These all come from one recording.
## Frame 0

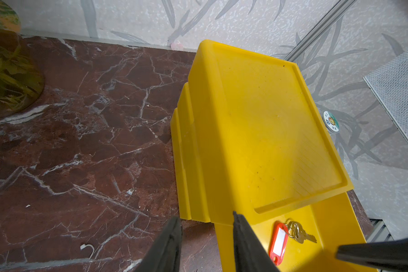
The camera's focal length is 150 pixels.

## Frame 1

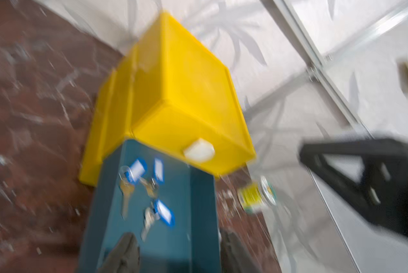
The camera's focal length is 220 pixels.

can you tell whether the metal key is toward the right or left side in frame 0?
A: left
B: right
B
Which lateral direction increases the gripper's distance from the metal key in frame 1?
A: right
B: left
A
